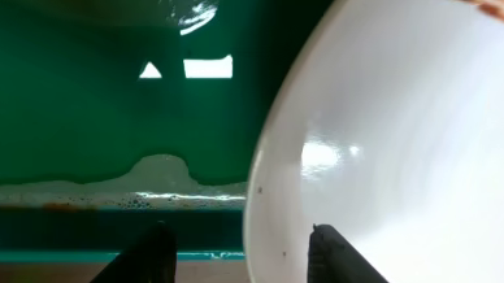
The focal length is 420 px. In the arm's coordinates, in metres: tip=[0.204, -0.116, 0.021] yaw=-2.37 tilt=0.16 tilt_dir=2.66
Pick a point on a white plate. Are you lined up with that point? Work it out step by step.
White plate: at (443, 146)
Going straight down, the gripper lands at: (234, 156)
Error right in the picture ≈ 0.058 m
Error up in the picture ≈ 0.005 m
Picture right, in the arm's axes = (cos(yaw), sin(yaw)) = (cos(-2.37), sin(-2.37)) = (-0.717, -0.697)
Picture up, in the arm's axes = (-sin(yaw), cos(yaw)) = (0.697, -0.717)
Move = error right × picture right + error up × picture up = 0.058 × (-0.717, -0.697) + 0.005 × (0.697, -0.717) = (-0.038, -0.044) m
New position = tip + move = (0.204, -0.116) + (-0.038, -0.044) = (0.166, -0.160) m
Distance to move = √((-0.038)² + (-0.044)²) = 0.058 m
Lined up (within 0.02 m)? 0.058 ≥ 0.02, so no
